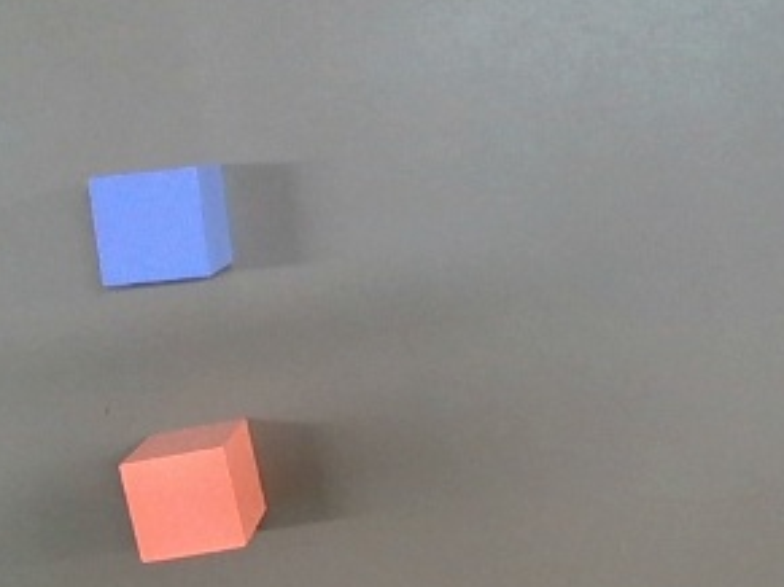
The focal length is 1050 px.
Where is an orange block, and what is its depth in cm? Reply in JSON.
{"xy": [192, 480], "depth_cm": 59.2}
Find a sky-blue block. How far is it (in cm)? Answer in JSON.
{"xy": [162, 230], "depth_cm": 57.1}
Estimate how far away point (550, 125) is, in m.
0.62
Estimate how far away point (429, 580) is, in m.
0.66
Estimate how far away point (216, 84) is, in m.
0.62
